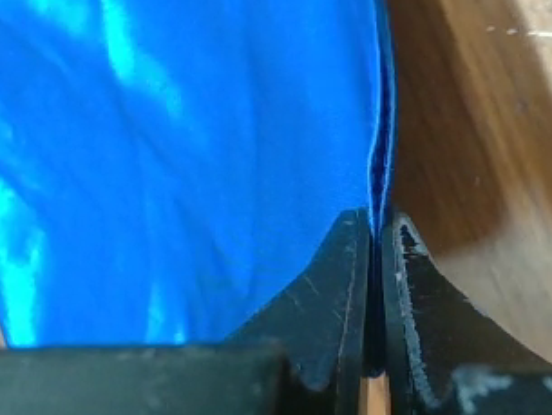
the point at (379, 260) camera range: 12cm.
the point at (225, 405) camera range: 3cm.
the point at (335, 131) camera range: 20cm.
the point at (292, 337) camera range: 8cm.
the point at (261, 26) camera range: 21cm.
